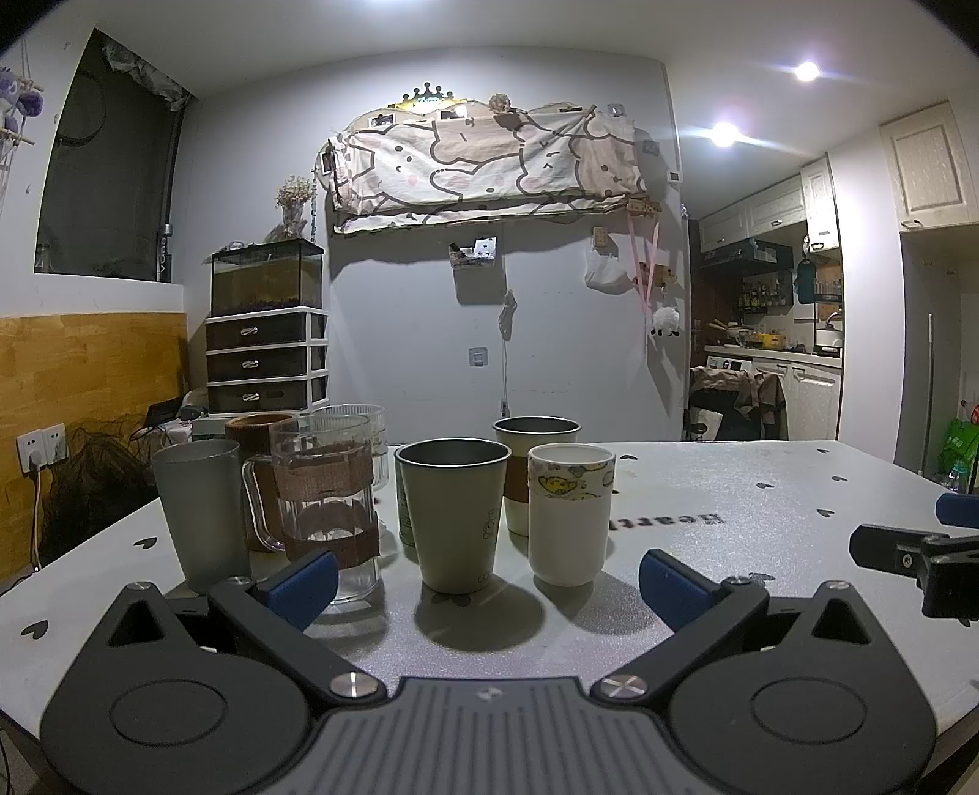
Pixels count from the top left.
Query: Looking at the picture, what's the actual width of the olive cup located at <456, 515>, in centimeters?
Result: approximately 6.3 centimeters
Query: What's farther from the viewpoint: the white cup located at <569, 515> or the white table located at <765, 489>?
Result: the white table
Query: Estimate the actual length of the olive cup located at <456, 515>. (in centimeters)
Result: approximately 12.0 centimeters
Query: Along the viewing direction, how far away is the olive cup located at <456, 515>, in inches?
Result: approximately 11.9 inches
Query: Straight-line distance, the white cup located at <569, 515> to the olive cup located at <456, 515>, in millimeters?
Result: approximately 77 millimeters
